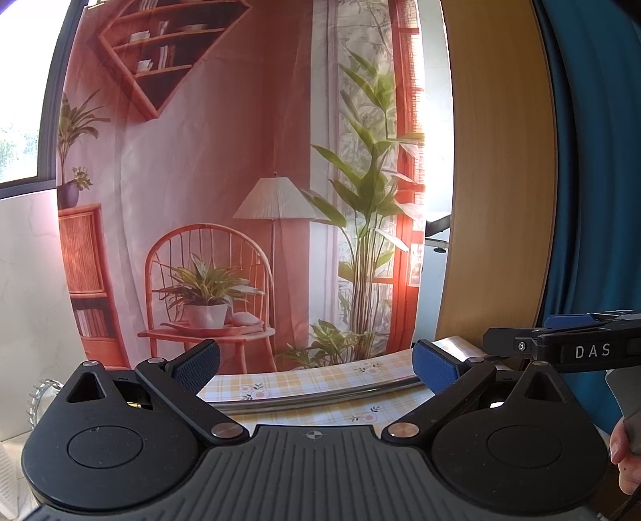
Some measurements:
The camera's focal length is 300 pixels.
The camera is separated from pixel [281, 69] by 73.1 cm.
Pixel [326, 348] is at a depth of 100.1 cm.
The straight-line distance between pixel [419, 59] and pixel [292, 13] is 44.4 cm.
